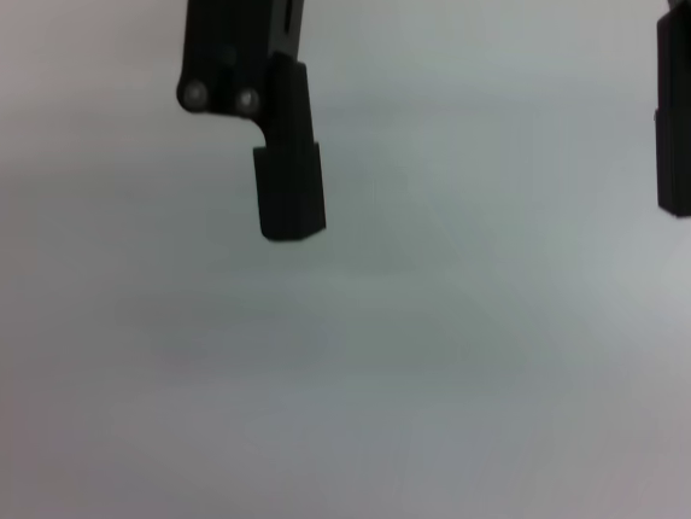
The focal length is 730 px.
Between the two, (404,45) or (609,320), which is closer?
(609,320)

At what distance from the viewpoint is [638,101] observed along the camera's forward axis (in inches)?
11.15

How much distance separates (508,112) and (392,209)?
6.3cm

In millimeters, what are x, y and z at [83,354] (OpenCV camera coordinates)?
(-82, 30, 230)

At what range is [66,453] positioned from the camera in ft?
0.703

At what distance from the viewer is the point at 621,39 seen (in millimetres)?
300

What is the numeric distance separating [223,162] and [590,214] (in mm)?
132

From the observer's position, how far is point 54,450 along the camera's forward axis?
0.215 meters

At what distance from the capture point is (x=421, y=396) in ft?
0.733

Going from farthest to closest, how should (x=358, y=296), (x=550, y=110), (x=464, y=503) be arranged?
(x=550, y=110)
(x=358, y=296)
(x=464, y=503)

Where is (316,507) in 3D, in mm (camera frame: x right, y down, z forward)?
(-8, 70, 207)

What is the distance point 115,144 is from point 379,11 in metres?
0.123

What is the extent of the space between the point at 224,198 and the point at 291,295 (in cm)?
4.6

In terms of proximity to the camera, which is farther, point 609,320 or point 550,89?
point 550,89

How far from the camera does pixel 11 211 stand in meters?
0.257

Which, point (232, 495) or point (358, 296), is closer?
point (232, 495)

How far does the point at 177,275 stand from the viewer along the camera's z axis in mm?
245

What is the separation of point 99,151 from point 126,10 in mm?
75

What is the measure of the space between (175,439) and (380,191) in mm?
110

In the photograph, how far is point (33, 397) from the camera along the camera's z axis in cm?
22.3

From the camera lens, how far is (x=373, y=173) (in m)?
0.267

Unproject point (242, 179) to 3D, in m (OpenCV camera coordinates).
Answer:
(-0.037, -0.029, 0.266)

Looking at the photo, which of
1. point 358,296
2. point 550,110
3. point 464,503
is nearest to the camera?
point 464,503
